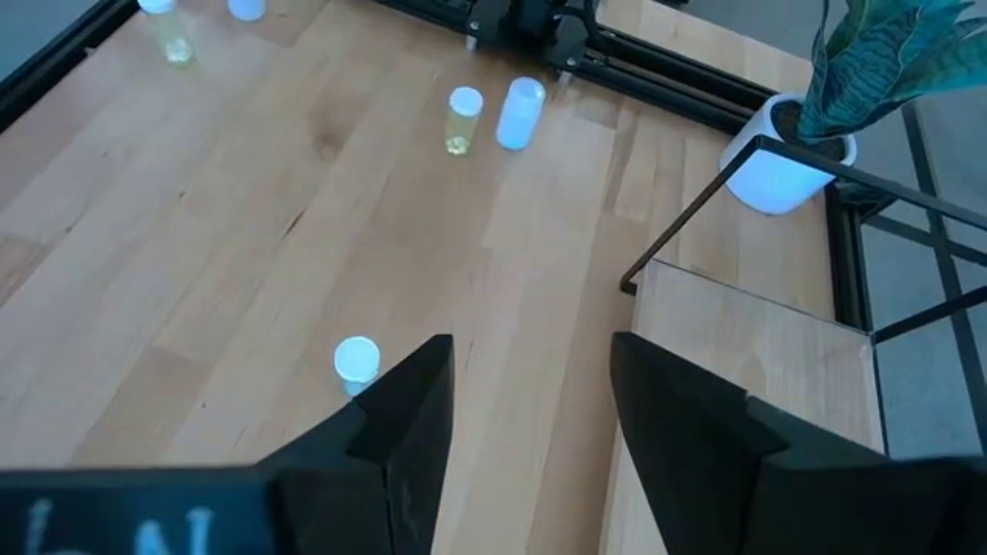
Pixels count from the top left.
(1) Starting a slow upward pan at the bottom of the picture, which would a viewer see before the other: the white-capped medicine bottle at x=526, y=93 or the round cap at x=358, y=353?
Solution: The round cap
(2) To crop away whatever lies beyond the white-capped medicine bottle at x=526, y=93, on the side opposite the round cap at x=358, y=353, which edge of the image would you trim, right or left?
Solution: Right
(3) In a photo editor, should I drag the round cap at x=358, y=353 right or left to bring it horizontally closer to the white-capped medicine bottle at x=526, y=93?
Solution: Right
(4) A caption banner slides in from one edge of the photo. From which edge, top or bottom, must it come to cover the round cap at x=358, y=353 before the white-capped medicine bottle at x=526, y=93?
Solution: Bottom
